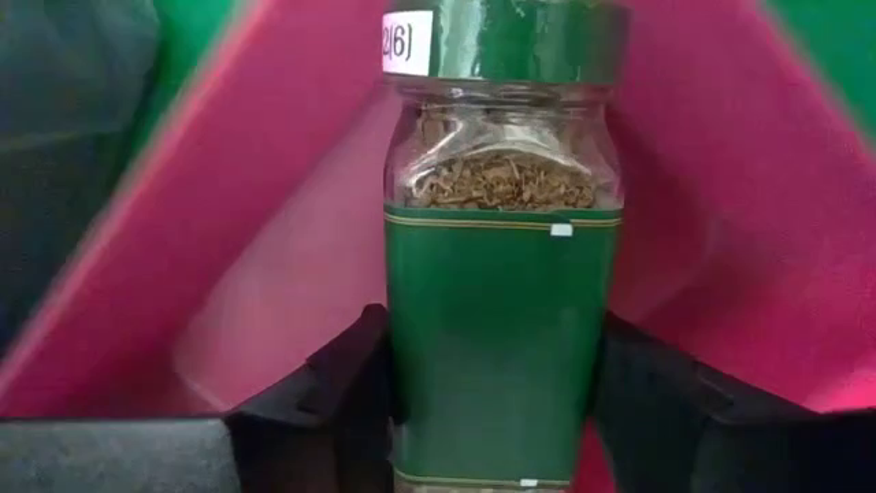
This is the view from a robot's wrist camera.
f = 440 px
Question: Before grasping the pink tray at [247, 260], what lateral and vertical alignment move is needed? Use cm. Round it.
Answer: Left by 7 cm; up by 0 cm

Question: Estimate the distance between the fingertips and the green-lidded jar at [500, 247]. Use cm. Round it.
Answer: 4 cm

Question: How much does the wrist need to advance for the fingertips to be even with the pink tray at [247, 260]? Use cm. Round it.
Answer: 4 cm

